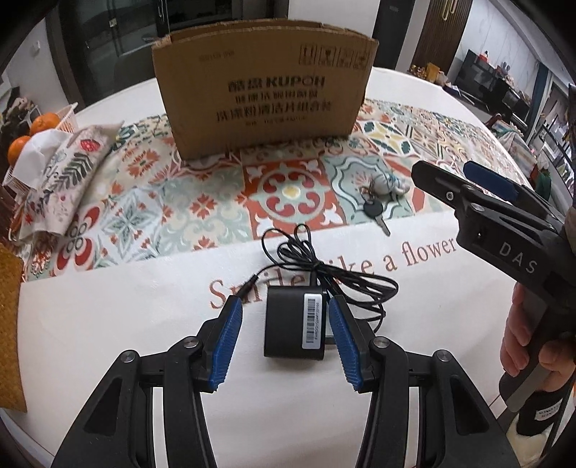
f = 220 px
[request] If I'm looking through this camera, how far away is point [225, 113] in millimeters?
[reply] 198
[request] If I'm looking through this camera, how far away is point [255, 129] in millimeters?
[reply] 229
[request] If I'm looking through this camera, how far away is point [453, 326] in millimeters?
[reply] 168
